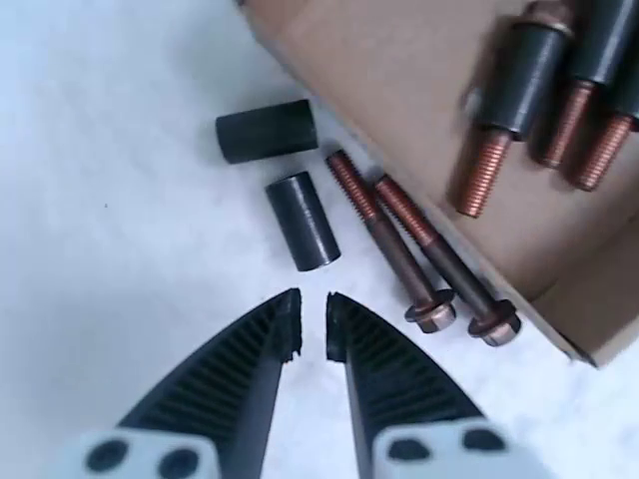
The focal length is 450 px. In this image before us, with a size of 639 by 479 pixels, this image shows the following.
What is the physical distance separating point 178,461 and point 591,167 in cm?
16.8

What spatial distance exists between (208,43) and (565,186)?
0.155 m

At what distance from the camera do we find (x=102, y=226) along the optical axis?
0.189 m

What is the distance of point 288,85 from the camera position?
185 mm

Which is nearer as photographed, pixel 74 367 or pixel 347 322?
pixel 347 322

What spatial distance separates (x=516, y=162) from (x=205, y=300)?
141 millimetres

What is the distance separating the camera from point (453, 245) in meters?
0.179

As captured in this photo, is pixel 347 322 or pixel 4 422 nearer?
pixel 347 322

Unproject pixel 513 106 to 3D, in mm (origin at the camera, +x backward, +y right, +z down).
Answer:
(-162, 66, -48)

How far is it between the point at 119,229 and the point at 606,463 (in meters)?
0.239

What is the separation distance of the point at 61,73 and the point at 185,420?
0.164 m

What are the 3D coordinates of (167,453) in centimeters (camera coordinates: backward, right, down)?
(-7.3, -2.6, 3.5)

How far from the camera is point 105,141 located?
0.611 feet

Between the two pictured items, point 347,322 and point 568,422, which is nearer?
point 347,322

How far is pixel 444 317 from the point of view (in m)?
0.177

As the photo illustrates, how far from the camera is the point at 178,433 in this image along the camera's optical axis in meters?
0.081

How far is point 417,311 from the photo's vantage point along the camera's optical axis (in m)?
0.181

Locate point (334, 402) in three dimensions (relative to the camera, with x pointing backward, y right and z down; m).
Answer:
(-0.199, 0.003, 0.072)

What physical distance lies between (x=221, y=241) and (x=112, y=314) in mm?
56

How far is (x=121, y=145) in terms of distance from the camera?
186 mm

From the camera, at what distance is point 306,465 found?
0.662ft
